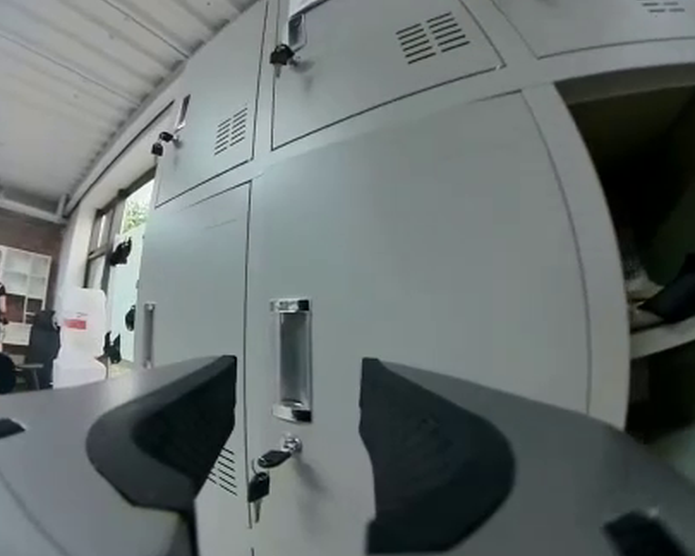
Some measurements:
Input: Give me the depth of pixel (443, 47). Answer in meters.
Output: I'd say 0.20 m.
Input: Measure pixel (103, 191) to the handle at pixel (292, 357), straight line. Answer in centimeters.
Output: The distance is about 365 cm.
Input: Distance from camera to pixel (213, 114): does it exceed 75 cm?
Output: no
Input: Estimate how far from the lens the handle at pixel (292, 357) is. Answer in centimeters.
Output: That's 23 cm.
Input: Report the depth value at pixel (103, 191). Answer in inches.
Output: 86 in from the camera.
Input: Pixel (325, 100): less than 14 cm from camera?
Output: no
